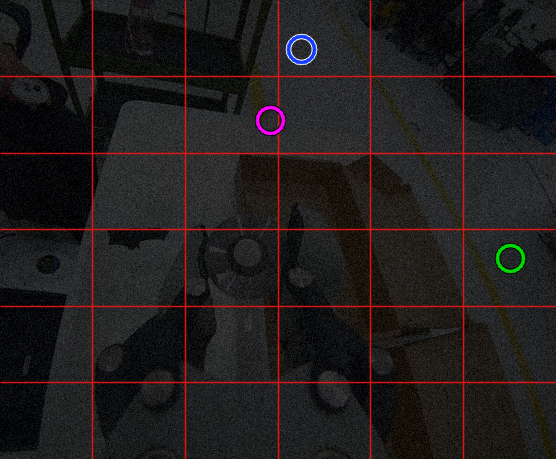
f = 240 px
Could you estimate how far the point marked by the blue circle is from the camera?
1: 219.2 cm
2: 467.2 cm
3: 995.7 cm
1
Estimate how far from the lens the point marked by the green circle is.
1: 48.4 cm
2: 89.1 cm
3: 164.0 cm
3
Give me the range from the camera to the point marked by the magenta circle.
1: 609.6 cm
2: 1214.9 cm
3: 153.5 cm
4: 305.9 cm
3
